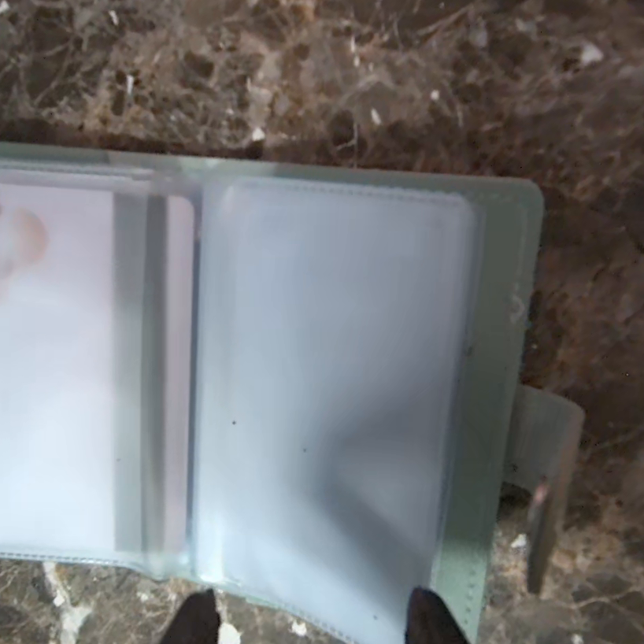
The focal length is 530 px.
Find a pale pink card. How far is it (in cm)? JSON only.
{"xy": [63, 360], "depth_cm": 13.3}
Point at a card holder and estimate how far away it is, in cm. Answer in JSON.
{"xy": [205, 351], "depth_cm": 12.7}
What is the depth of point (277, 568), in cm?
13.1
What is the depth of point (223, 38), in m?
0.125
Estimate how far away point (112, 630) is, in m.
0.156
